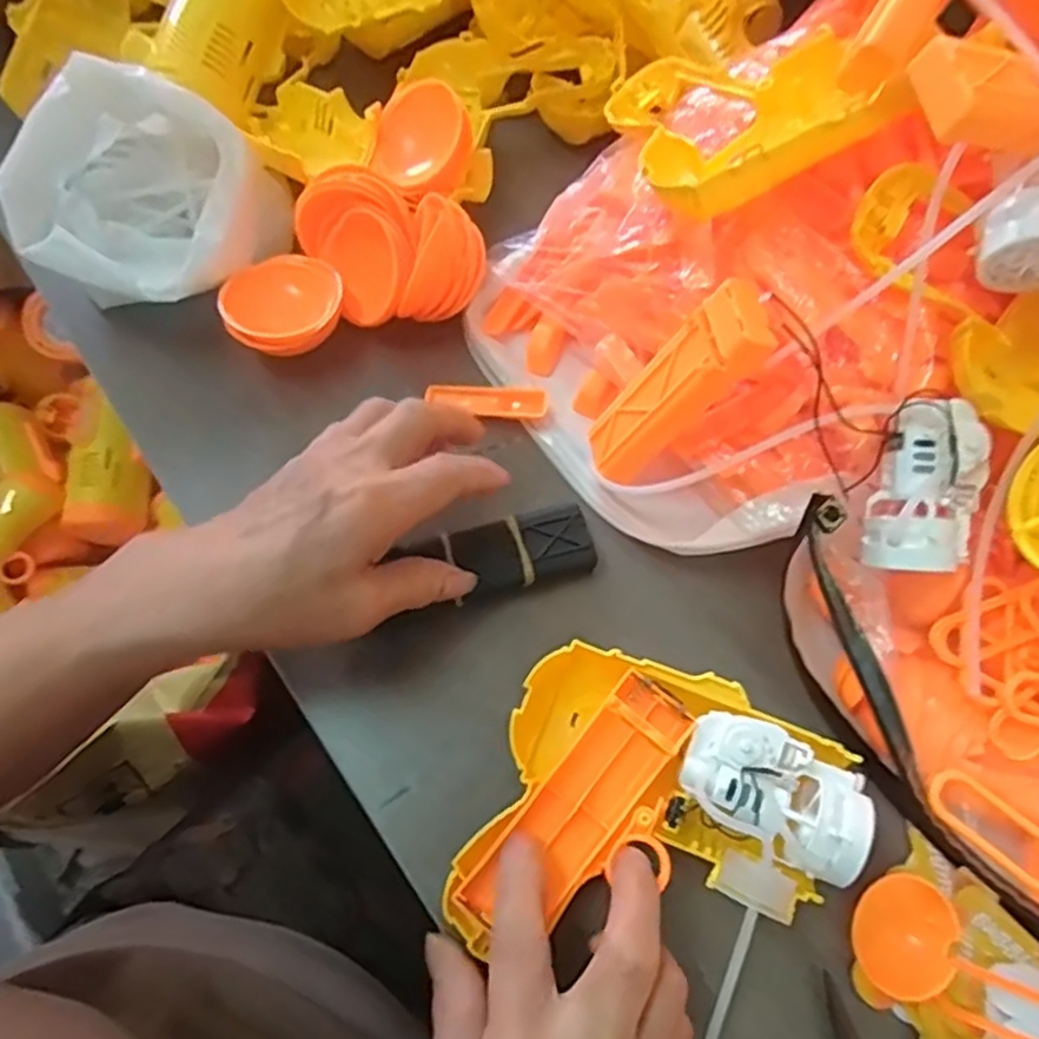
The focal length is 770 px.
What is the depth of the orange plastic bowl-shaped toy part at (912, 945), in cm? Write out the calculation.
Endpoints: (904, 871), (904, 1003)
True size ~ 5.1 cm
Size in the image = 1003 - 871 = 132 px
Distance from the camera = focal length * true size / size in the image = 770 * 5.1 / 132 = 29.7 cm
